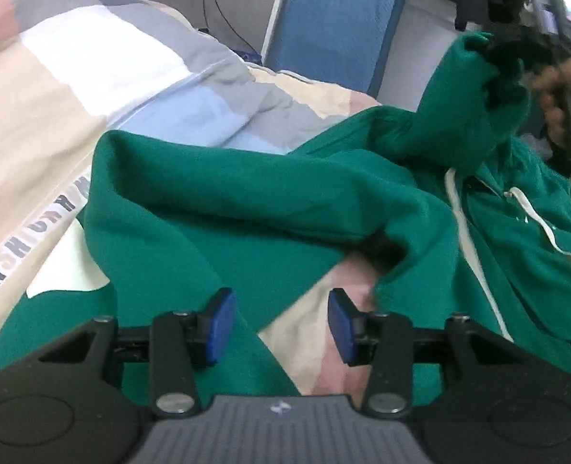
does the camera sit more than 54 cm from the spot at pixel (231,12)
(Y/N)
Y
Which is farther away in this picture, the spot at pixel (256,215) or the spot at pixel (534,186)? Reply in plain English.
Of the spot at pixel (256,215) and the spot at pixel (534,186), the one farther from the camera is the spot at pixel (534,186).
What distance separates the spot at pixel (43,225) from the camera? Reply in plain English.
Looking through the camera, the spot at pixel (43,225) is about 22 cm away.
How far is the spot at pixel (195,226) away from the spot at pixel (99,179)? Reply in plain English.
The distance separating the spot at pixel (195,226) and the spot at pixel (99,179) is roughly 8 cm.
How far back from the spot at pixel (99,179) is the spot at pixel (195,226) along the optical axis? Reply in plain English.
The spot at pixel (195,226) sits deeper in the scene than the spot at pixel (99,179), by 6 cm.
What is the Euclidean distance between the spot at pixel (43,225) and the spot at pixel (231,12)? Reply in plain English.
The estimated distance from the spot at pixel (231,12) to the spot at pixel (43,225) is 131 cm.
